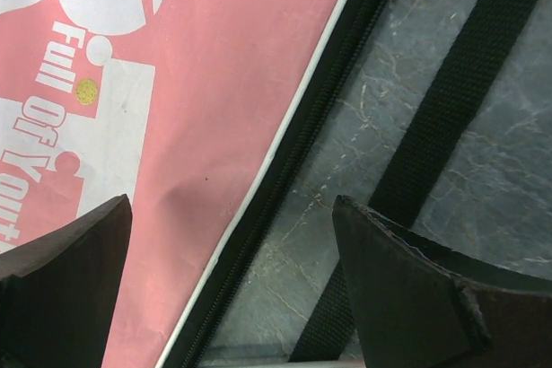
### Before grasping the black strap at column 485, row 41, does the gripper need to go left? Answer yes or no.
No.

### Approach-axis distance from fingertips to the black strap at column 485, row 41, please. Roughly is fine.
4 cm.

